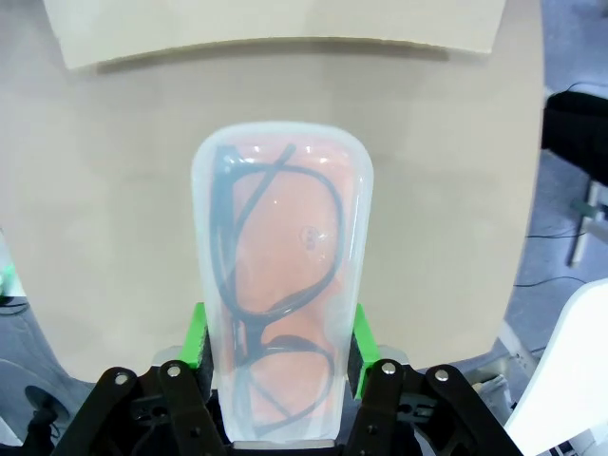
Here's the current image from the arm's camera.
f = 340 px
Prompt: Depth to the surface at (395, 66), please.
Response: 25.5 cm or so.

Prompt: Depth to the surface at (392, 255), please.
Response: 32.9 cm or so.

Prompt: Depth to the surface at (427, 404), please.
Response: 9.0 cm or so.

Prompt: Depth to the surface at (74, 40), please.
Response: 18.6 cm or so.

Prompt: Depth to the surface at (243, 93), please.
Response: 25.8 cm or so.

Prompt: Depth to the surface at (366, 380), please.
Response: 10.7 cm or so.

